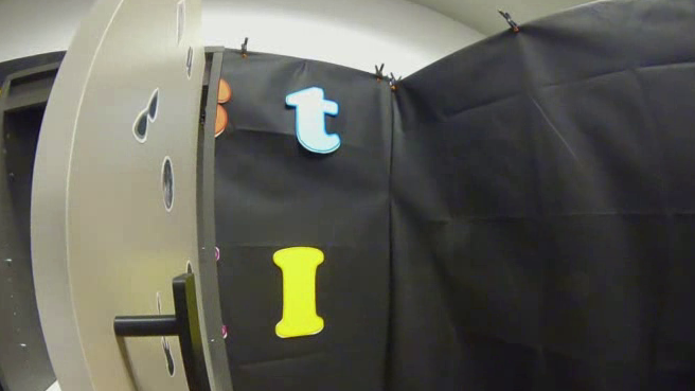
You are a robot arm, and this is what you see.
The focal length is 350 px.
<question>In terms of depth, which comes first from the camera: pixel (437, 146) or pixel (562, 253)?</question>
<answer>Pixel (562, 253) is the nearer one.</answer>
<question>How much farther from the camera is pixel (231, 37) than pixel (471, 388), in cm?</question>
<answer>33 cm.</answer>
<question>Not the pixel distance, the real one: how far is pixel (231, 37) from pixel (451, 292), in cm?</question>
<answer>roughly 129 cm</answer>
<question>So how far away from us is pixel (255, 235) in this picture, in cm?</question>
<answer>The depth is 102 cm.</answer>
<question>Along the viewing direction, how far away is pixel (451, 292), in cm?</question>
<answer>The camera is 97 cm from pixel (451, 292).</answer>
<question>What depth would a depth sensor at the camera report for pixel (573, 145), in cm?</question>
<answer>Estimated at 67 cm.</answer>
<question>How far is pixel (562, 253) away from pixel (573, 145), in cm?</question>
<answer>That's roughly 29 cm.</answer>
